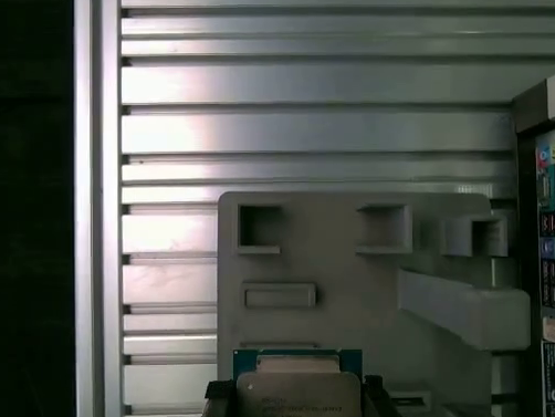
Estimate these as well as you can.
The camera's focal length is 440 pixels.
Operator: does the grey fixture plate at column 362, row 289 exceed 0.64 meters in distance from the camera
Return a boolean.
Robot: false
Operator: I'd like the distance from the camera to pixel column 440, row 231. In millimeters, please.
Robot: 349 millimeters
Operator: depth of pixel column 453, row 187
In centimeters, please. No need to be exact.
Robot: 36 centimeters
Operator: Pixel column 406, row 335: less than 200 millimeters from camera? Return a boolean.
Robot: false
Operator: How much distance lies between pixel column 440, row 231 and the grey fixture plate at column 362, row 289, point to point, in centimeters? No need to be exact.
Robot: 8 centimeters
